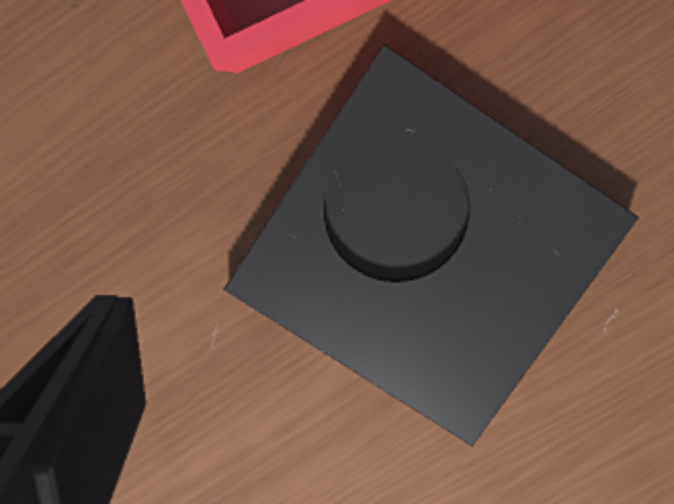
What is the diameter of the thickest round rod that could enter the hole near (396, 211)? 1.6 inches
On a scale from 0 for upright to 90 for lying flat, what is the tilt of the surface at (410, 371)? 90 deg
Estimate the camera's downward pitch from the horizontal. 78 deg
